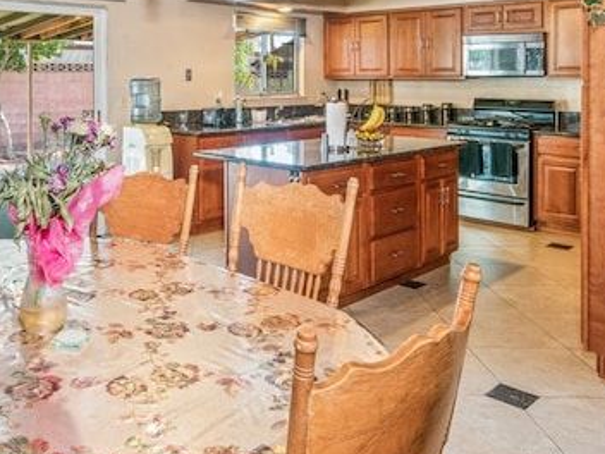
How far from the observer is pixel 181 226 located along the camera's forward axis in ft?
8.08

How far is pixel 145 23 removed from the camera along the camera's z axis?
5.93 meters

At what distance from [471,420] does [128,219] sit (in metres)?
1.59

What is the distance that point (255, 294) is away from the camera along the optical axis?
1.87 m

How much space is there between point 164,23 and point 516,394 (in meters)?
4.50

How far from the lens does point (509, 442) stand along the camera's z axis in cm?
273

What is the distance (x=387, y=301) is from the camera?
14.4ft

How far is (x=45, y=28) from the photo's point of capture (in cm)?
534

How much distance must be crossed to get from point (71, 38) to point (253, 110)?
2.10m

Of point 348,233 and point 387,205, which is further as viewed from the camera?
point 387,205

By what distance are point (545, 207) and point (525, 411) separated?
378cm

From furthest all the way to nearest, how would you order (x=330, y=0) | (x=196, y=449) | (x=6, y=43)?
(x=330, y=0) → (x=6, y=43) → (x=196, y=449)

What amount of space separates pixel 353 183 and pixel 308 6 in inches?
221

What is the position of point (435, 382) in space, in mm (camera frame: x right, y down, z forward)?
(179, 212, 987)

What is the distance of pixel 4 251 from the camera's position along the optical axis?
7.54 feet

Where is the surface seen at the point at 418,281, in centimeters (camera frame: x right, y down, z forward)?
(78, 36, 485)

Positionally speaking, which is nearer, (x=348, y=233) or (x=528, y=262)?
(x=348, y=233)

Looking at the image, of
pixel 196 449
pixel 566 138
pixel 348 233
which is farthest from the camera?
pixel 566 138

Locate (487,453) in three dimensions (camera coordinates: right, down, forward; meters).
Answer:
(0.66, 0.82, 2.65)

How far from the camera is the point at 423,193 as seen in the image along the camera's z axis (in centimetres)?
460

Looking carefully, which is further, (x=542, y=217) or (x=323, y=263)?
(x=542, y=217)

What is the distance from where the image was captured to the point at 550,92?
6.80 meters

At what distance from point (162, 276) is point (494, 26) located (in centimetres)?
558
